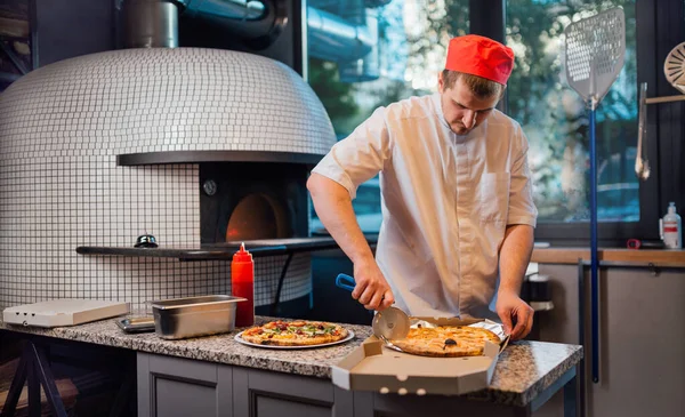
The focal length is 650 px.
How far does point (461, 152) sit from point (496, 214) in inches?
9.1

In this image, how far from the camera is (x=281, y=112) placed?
10.9ft

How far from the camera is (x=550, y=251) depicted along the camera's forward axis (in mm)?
3186

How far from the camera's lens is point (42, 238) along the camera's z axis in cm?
309

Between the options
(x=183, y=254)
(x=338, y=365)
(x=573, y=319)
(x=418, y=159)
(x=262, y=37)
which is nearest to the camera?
(x=338, y=365)

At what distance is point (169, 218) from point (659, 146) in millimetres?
2486

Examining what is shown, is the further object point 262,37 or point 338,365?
point 262,37

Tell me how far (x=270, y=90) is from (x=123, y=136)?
0.76 meters

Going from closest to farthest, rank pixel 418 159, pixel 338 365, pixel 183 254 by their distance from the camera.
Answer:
1. pixel 338 365
2. pixel 418 159
3. pixel 183 254

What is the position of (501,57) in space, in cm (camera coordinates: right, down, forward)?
(46, -43, 187)

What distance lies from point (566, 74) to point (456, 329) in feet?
6.58

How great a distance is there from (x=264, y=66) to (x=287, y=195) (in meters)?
0.70

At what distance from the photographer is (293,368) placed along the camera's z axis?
5.07 ft

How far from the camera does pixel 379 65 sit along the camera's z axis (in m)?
4.42

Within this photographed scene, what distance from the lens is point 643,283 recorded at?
118 inches

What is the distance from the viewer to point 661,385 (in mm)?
2939

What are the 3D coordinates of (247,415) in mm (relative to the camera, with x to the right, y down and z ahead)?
(-245, 531, 1673)

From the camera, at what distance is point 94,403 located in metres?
3.32

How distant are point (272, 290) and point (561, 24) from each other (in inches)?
85.8

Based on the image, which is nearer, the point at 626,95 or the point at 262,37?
the point at 626,95

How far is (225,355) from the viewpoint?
1658 millimetres

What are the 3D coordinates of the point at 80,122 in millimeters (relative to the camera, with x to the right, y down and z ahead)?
(-1232, -403, 3064)
